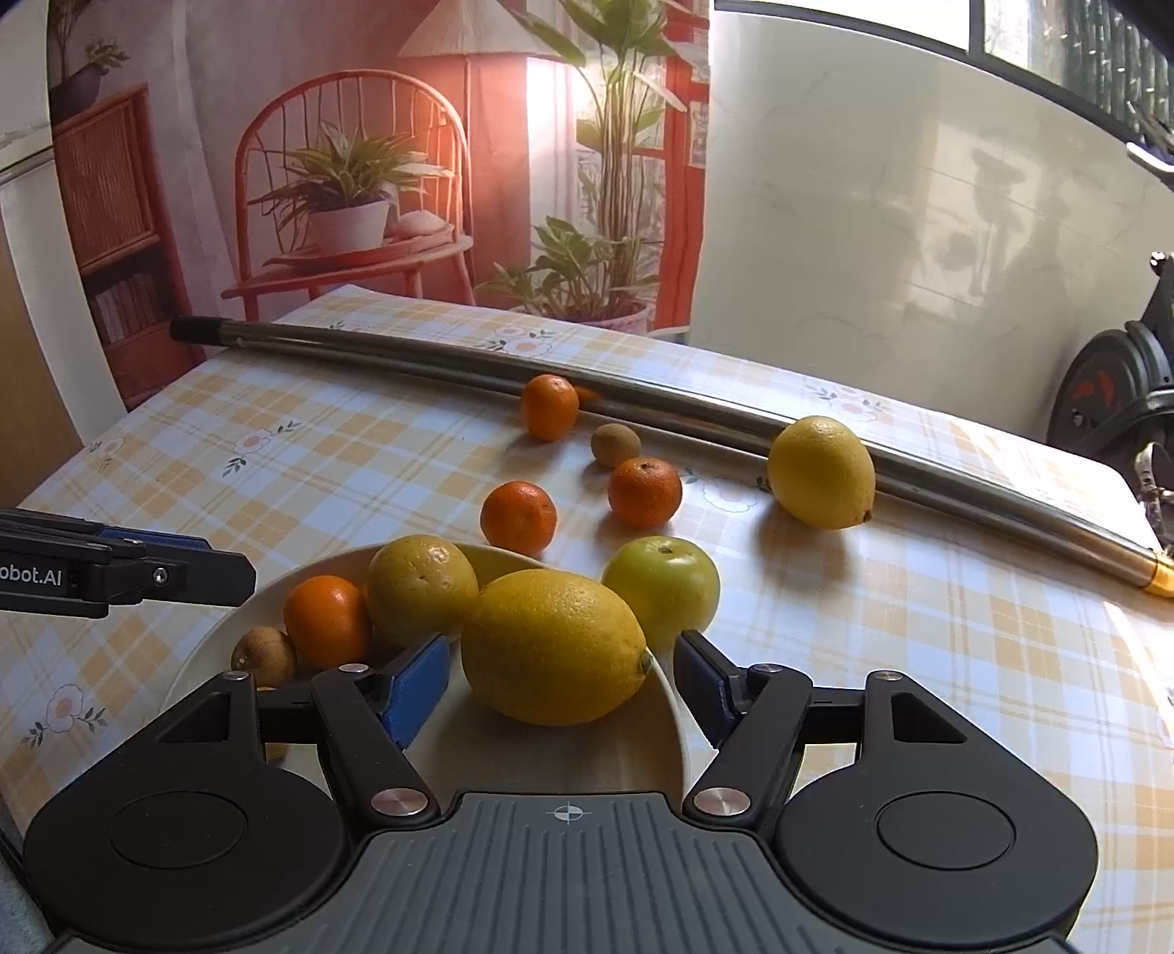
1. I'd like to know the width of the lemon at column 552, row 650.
around 6.3 centimetres
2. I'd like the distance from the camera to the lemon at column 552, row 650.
around 16.6 centimetres
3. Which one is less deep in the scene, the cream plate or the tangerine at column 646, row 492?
the cream plate
